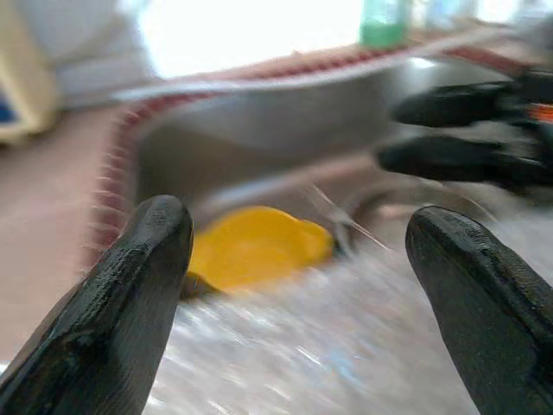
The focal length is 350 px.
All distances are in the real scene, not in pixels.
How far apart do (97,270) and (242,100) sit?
0.368m

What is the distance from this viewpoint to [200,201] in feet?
1.404

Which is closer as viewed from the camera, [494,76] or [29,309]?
[29,309]

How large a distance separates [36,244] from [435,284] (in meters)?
0.224

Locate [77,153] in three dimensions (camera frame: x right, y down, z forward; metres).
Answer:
(-0.177, -0.046, 0.303)

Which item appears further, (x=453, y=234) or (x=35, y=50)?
(x=35, y=50)

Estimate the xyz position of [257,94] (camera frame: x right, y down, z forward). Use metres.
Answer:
(-0.027, -0.131, 0.408)

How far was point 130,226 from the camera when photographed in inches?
3.21

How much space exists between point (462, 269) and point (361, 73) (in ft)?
1.306

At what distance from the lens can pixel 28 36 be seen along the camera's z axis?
31.3cm

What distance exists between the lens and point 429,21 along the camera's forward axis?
1.617 feet

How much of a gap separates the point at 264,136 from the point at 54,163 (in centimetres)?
23.2

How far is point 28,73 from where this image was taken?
11.39 inches

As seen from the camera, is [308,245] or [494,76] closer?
[308,245]

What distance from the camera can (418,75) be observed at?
17.52 inches

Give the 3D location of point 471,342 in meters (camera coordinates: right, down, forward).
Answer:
(0.040, 0.028, 0.073)

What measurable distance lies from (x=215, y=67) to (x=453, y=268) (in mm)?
452

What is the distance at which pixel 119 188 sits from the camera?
257 millimetres

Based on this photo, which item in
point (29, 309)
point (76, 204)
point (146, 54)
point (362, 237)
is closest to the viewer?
point (29, 309)

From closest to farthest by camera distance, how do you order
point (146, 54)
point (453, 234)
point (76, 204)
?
point (453, 234) < point (76, 204) < point (146, 54)

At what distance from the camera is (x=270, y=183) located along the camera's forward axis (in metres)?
0.468

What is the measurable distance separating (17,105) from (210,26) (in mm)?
248

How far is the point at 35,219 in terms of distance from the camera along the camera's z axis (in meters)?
0.232
